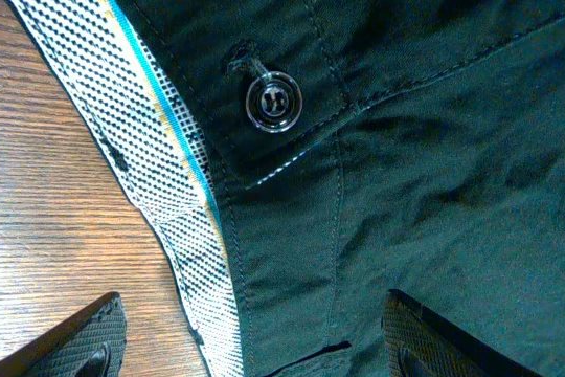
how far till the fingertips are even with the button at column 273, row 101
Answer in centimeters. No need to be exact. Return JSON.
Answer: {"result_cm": 3}
